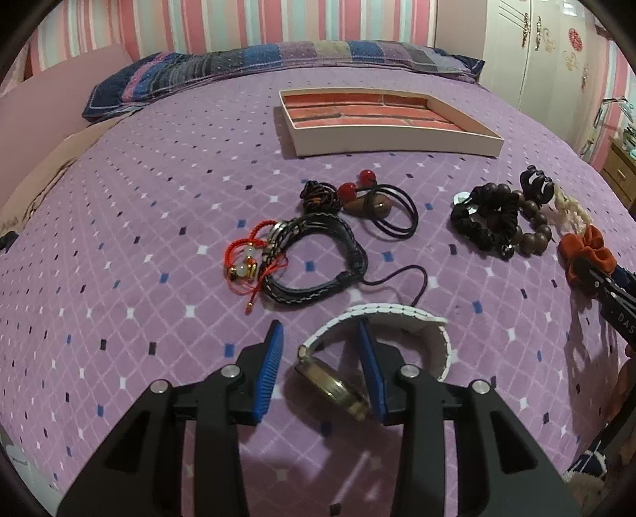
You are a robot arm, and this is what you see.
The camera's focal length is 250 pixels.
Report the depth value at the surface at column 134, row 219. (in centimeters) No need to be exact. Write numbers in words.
twenty centimetres

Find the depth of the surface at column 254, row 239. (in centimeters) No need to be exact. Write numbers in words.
seventeen centimetres

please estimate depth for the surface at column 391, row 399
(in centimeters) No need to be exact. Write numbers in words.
six centimetres

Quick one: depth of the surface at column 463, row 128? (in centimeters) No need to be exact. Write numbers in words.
thirty-six centimetres

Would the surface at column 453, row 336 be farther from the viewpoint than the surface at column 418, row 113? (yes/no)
no

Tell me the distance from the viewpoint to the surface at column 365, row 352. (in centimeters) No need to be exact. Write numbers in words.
nine centimetres

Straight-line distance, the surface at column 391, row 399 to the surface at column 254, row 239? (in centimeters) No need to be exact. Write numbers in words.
fourteen centimetres

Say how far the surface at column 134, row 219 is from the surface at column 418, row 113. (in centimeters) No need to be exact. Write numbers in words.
fifty centimetres

